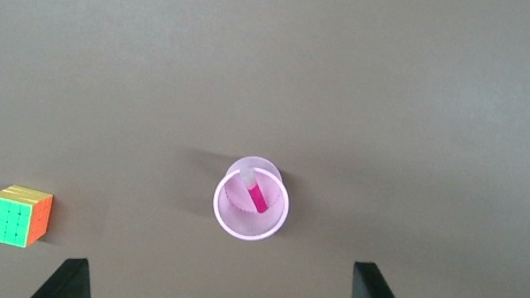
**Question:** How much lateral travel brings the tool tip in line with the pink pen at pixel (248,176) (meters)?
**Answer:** right 0.008 m

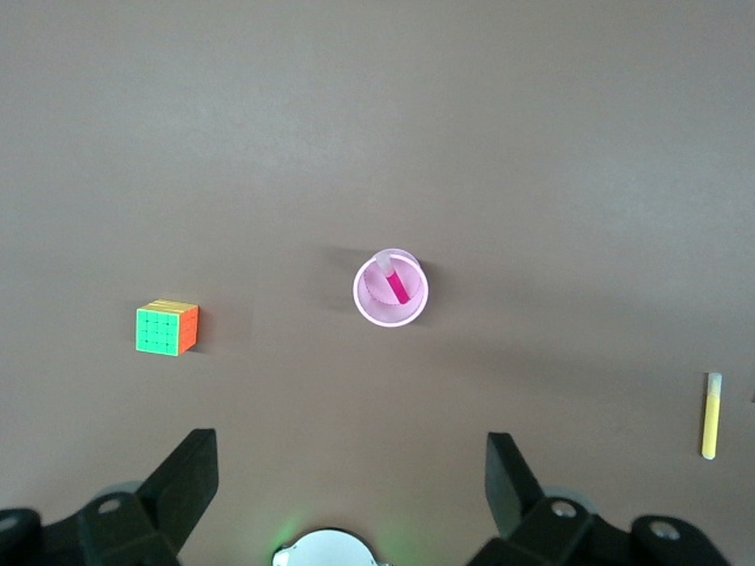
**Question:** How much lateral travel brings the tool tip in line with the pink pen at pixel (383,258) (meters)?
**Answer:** right 0.014 m

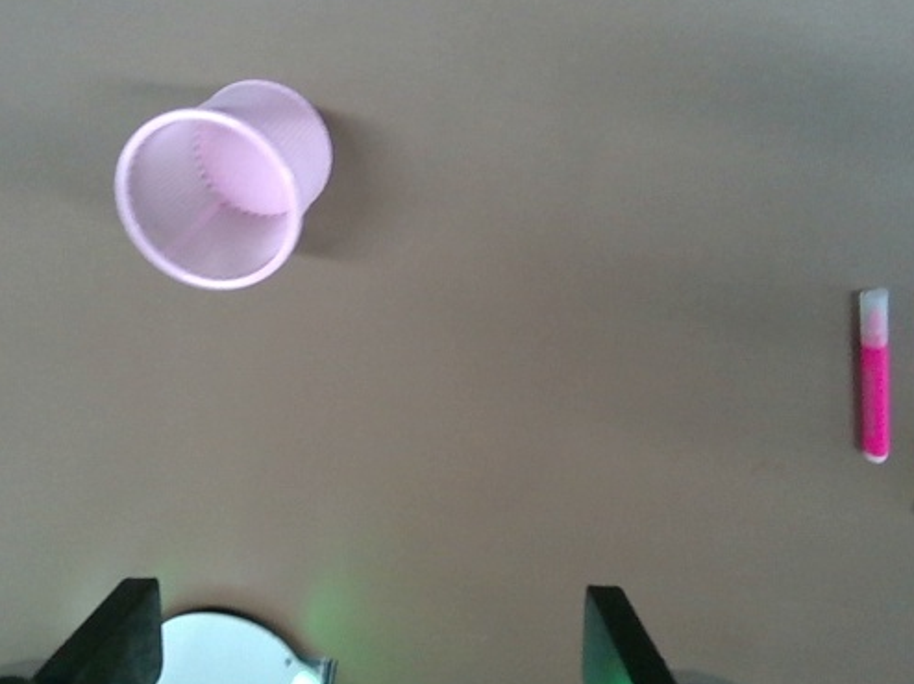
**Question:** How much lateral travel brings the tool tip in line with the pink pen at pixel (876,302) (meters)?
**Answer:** right 0.292 m

